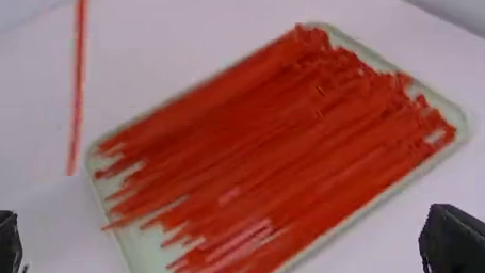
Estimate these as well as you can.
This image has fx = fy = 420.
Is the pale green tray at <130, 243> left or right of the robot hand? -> left
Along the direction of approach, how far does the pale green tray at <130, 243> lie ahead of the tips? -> 0.232 metres
